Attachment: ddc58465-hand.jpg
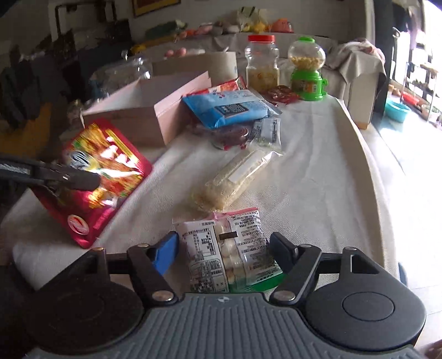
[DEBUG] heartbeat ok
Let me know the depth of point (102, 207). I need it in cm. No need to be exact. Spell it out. nineteen centimetres
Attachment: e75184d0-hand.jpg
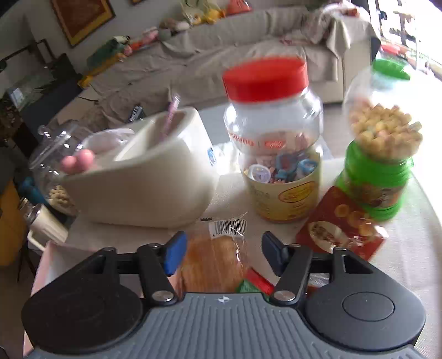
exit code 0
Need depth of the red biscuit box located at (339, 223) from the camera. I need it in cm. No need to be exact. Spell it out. seventeen centimetres
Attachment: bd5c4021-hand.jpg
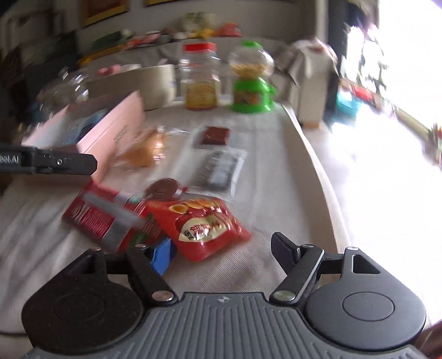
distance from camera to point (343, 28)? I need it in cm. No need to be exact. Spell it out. one hundred twenty-nine centimetres
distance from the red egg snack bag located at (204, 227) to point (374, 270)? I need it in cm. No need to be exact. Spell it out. ten centimetres
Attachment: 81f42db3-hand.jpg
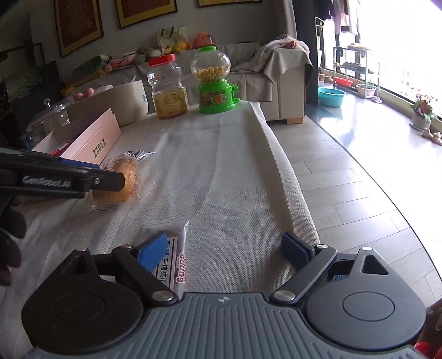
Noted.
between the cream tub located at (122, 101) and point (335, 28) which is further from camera point (335, 28)
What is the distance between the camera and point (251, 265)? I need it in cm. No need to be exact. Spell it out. fourteen centimetres
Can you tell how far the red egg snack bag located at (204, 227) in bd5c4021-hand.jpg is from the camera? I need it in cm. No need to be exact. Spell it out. thirteen centimetres
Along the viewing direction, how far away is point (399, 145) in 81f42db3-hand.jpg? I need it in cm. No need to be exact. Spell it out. one hundred twenty-one centimetres
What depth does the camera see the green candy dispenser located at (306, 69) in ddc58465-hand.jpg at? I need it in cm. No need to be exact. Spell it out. thirty-eight centimetres
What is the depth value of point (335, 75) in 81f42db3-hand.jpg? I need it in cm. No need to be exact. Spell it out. two hundred ninety-seven centimetres
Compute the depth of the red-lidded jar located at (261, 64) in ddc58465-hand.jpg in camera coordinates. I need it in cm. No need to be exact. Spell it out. forty-one centimetres
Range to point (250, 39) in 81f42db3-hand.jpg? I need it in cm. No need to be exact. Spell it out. one hundred seventy-eight centimetres
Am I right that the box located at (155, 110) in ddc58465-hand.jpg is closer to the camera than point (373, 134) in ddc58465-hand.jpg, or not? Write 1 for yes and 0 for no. 1
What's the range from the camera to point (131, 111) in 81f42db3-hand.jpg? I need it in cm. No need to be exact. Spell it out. forty-four centimetres
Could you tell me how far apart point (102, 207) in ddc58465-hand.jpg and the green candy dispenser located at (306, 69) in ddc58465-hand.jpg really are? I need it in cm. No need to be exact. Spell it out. forty-six centimetres
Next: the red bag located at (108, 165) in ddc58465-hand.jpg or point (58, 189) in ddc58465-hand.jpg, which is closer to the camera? point (58, 189) in ddc58465-hand.jpg
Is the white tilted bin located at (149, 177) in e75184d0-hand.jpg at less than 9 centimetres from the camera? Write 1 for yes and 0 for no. 0
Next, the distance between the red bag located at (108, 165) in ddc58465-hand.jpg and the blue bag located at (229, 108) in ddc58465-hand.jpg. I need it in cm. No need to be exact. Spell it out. nineteen centimetres
